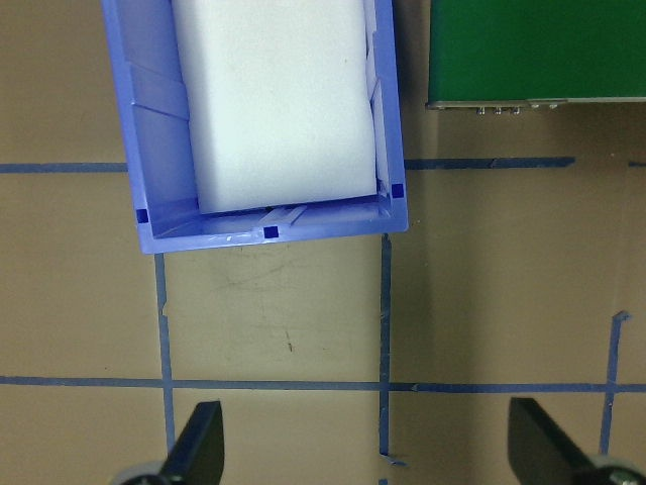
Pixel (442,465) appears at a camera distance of 21in.
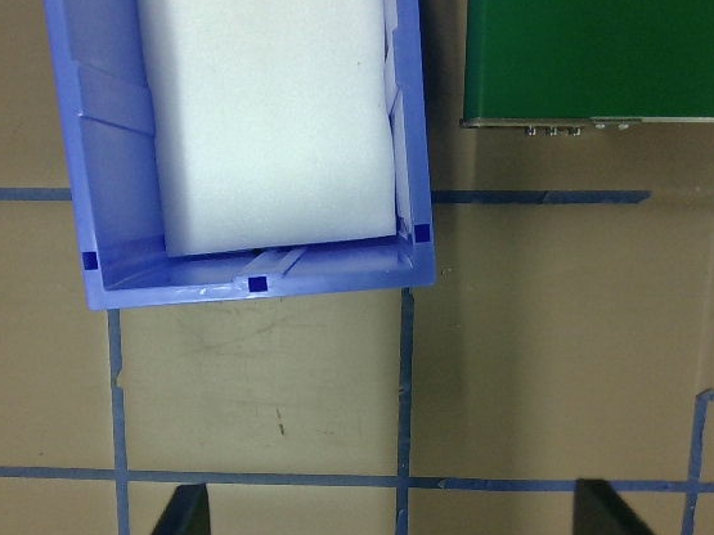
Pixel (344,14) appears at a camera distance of 16in.
